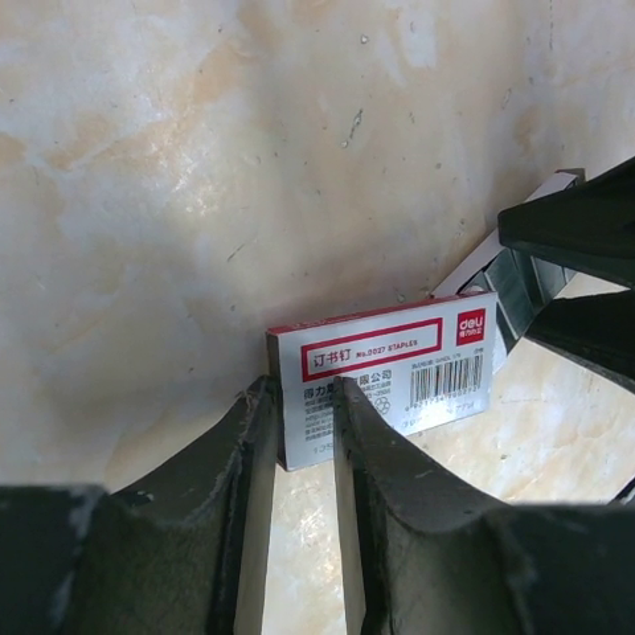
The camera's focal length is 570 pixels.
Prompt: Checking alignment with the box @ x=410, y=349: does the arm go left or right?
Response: right

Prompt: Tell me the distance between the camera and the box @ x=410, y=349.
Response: 16.1 cm

